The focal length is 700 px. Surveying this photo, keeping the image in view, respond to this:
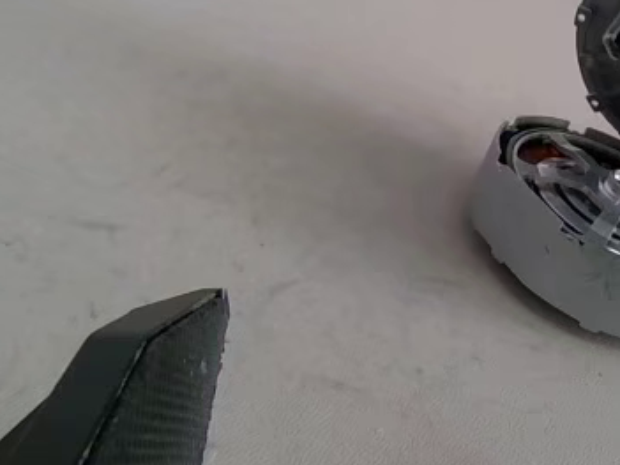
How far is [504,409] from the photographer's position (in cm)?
16.3

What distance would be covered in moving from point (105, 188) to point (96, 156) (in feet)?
0.047

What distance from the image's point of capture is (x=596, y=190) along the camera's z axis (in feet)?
0.654

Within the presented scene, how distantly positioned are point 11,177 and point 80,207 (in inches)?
0.74

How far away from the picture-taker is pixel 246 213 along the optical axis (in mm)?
197

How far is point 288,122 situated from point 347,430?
12.8 centimetres

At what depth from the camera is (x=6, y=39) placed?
0.235 meters

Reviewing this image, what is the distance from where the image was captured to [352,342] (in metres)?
0.167

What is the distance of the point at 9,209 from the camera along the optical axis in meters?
0.172

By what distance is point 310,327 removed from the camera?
0.550ft

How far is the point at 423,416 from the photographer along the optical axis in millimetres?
155

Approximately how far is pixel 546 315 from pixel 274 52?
15.8 centimetres

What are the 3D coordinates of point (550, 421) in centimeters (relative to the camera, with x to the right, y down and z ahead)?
(5.9, 4.6, 16.4)

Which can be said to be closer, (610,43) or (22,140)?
(610,43)

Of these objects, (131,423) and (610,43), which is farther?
(610,43)

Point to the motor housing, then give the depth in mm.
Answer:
(546,244), 192 mm

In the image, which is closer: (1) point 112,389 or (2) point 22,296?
(1) point 112,389

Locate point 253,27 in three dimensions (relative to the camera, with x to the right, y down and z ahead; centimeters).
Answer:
(-2.3, -8.8, 30.5)
